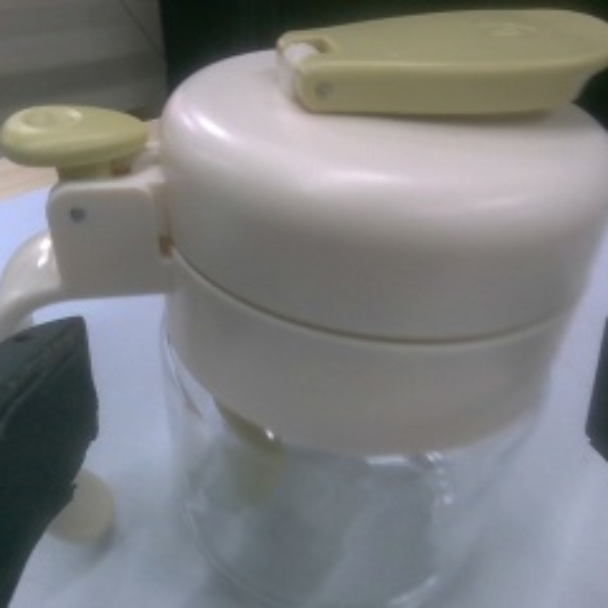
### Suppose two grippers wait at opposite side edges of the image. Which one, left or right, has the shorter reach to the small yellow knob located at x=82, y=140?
left

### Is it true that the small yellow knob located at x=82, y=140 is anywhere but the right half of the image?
yes

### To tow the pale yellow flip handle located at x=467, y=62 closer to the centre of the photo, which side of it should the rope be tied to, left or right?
left

